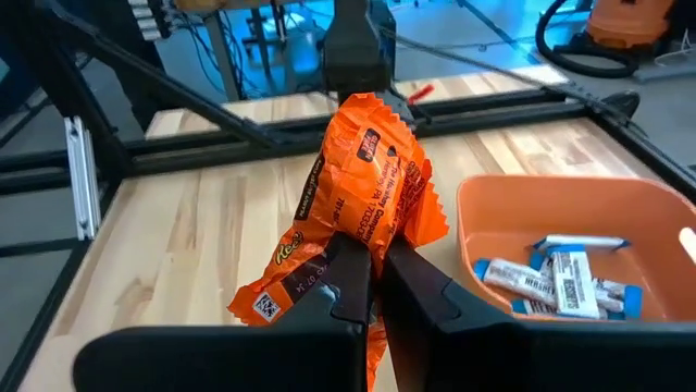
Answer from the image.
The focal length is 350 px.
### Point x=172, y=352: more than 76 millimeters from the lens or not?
no

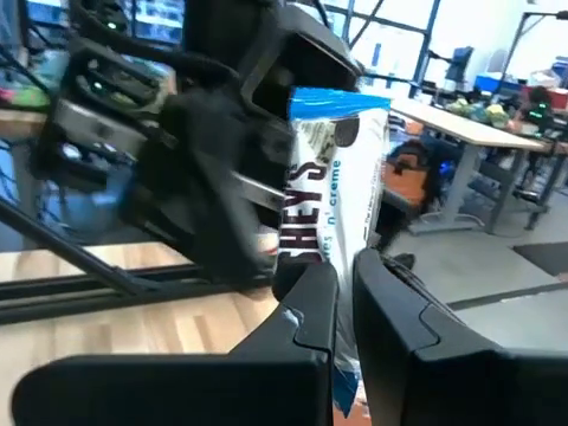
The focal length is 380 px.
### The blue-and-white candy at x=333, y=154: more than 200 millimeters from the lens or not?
no

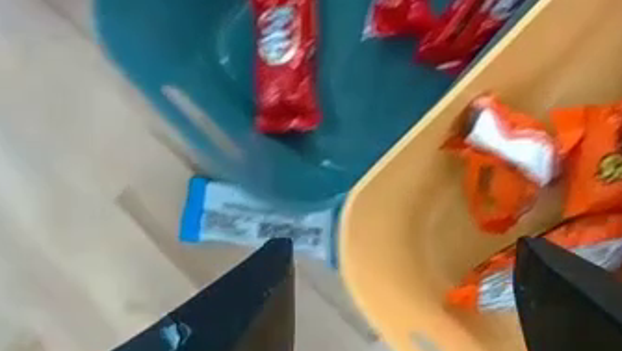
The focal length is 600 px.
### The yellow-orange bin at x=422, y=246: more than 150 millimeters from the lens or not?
yes

